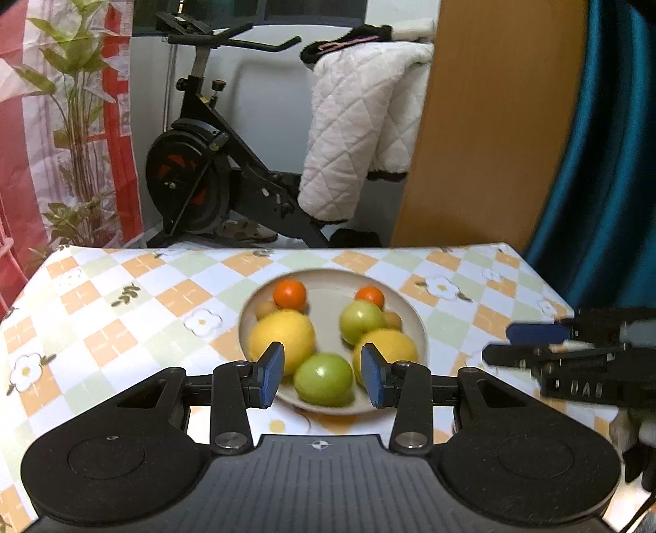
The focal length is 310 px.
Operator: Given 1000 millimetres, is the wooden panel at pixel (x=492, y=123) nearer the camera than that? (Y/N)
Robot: Y
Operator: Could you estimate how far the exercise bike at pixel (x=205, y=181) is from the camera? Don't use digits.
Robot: One thousand ninety-three millimetres
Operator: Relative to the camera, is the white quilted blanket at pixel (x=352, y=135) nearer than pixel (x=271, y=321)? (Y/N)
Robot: N
